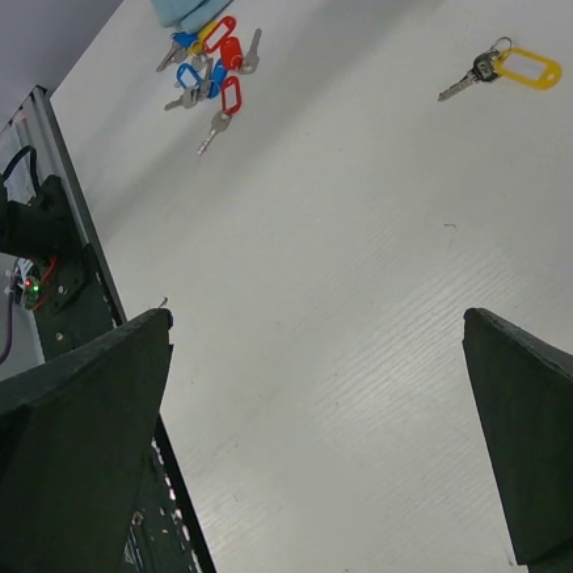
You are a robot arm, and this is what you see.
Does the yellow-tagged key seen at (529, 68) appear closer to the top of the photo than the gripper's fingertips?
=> Yep.
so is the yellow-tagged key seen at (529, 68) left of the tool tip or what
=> nope
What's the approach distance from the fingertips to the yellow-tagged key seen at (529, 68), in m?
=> 0.250 m more.
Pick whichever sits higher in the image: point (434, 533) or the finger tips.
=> The finger tips are higher in the image.
